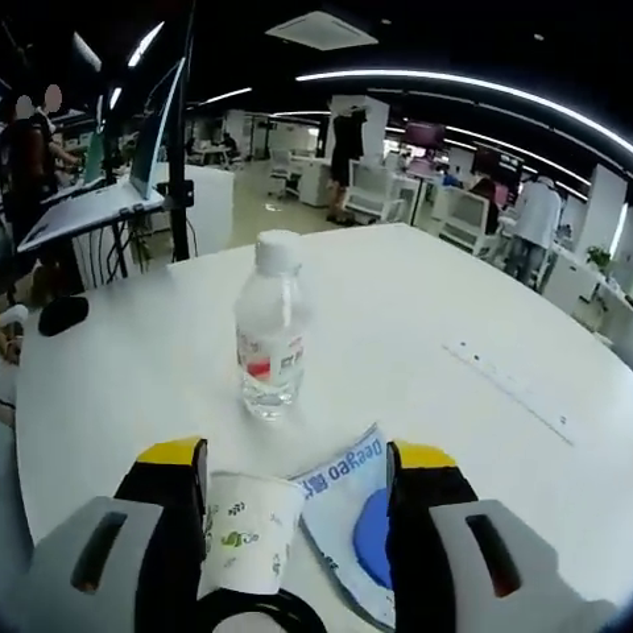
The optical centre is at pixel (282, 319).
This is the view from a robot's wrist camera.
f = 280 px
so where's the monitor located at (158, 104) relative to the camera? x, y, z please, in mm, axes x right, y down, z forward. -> (-231, -375, 328)
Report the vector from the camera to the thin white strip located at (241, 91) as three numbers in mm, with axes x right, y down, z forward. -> (-1013, -4601, 4077)
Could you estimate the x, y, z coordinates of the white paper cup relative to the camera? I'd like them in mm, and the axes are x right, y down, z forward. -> (-24, 113, 137)
